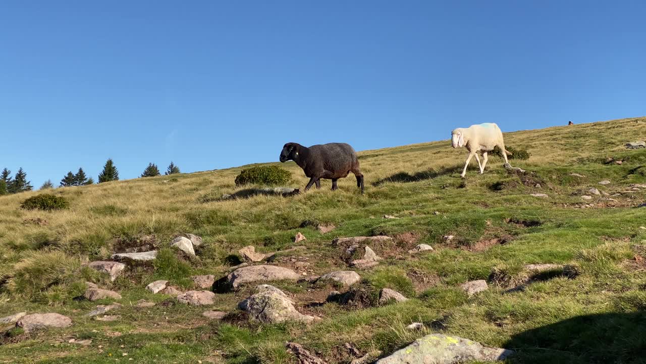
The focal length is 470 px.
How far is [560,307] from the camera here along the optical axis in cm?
565

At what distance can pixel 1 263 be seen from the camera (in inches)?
467

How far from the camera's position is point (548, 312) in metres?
5.58

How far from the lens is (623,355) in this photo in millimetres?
4359

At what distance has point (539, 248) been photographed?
10.1 m

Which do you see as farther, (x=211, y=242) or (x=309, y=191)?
(x=309, y=191)

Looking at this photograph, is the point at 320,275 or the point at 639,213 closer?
the point at 320,275

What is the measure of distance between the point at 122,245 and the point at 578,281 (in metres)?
11.4

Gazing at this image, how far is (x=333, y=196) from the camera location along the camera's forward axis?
18656 mm

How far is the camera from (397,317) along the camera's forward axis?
6305 mm

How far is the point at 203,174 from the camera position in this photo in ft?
183

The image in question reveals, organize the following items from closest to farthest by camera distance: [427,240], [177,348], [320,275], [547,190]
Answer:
[177,348], [320,275], [427,240], [547,190]

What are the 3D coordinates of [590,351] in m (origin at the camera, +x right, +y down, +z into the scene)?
(2.62, 1.66, 4.58)

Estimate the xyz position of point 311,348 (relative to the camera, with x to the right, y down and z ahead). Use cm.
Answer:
(-14, 200, 565)

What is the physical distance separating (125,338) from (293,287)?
3.52 metres

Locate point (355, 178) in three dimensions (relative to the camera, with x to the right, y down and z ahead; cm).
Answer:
(186, -22, 2672)

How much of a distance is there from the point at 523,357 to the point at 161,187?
103 feet

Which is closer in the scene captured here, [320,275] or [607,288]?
[607,288]

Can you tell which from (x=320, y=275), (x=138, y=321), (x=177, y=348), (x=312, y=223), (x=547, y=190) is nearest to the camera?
(x=177, y=348)

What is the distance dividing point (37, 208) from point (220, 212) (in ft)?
41.4

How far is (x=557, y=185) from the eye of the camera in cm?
2009

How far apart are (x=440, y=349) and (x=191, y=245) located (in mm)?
8974

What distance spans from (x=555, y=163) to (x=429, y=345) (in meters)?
23.5
